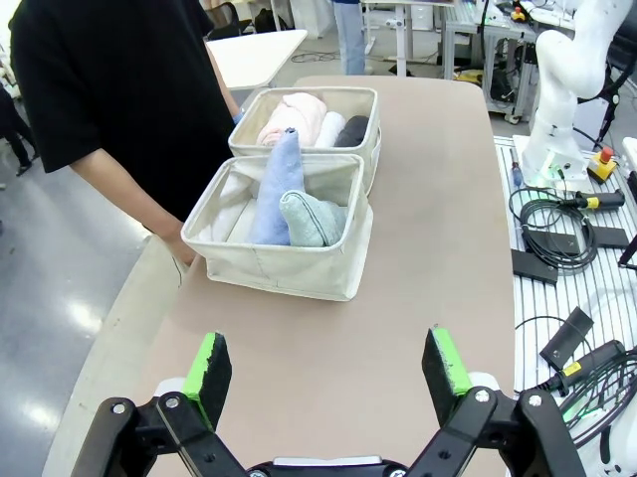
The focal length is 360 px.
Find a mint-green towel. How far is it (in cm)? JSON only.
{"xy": [312, 218], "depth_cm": 50.4}
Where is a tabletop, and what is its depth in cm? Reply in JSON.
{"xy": [429, 248], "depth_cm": 62.7}
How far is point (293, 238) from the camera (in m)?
0.52
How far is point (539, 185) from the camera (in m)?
0.86
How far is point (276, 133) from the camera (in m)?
0.65
